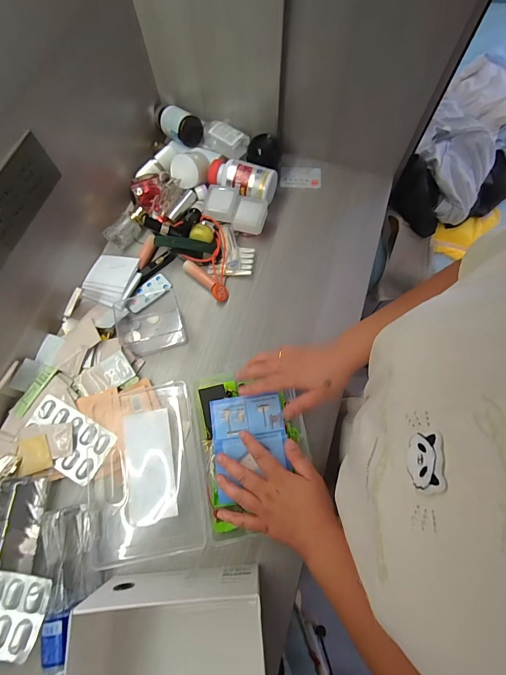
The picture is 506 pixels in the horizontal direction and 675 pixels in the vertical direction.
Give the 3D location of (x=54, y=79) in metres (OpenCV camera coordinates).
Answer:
(-0.324, -0.421, 0.541)

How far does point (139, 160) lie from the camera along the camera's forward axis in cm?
70.8

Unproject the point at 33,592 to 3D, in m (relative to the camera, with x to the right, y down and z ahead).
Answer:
(-0.268, 0.312, 0.405)

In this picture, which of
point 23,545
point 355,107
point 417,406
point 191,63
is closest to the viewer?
point 417,406

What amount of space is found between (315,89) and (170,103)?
0.286 m

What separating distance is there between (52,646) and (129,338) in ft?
1.338

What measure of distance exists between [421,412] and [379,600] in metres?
0.136

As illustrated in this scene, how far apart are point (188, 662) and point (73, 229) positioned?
29.02 inches

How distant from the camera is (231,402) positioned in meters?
0.488

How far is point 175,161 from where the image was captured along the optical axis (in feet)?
2.040

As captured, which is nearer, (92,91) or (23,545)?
(23,545)

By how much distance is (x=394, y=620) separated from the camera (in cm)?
22.3

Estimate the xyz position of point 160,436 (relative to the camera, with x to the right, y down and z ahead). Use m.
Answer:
(-0.138, 0.147, 0.493)

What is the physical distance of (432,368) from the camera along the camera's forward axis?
245 millimetres

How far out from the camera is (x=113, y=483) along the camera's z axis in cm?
48.4

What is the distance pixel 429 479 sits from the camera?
0.231 m

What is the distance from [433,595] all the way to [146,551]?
0.377m

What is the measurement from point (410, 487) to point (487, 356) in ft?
0.364

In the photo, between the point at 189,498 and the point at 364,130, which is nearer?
the point at 189,498

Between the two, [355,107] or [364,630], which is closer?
[364,630]

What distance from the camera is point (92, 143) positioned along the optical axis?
648 millimetres

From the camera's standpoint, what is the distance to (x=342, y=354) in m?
0.433

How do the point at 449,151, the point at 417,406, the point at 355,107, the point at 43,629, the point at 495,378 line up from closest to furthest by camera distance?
the point at 495,378
the point at 417,406
the point at 43,629
the point at 355,107
the point at 449,151
